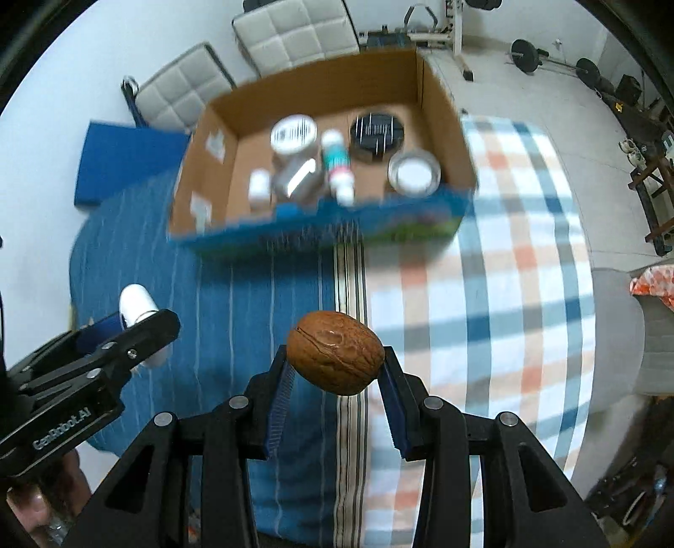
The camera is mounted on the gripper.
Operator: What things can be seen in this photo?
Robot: A black robot gripper, a brown wrinkled object, an open cardboard box with bottles and jars, blue and checked cloths, padded chairs and some weights are in view.
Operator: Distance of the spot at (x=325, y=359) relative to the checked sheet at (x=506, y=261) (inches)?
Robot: 10.8 in
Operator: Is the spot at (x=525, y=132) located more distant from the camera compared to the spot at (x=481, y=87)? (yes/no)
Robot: no
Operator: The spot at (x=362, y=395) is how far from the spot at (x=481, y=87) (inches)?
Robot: 69.2 in
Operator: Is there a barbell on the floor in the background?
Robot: Yes, there is.
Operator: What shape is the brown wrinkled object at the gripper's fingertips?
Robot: Oval, like an egg
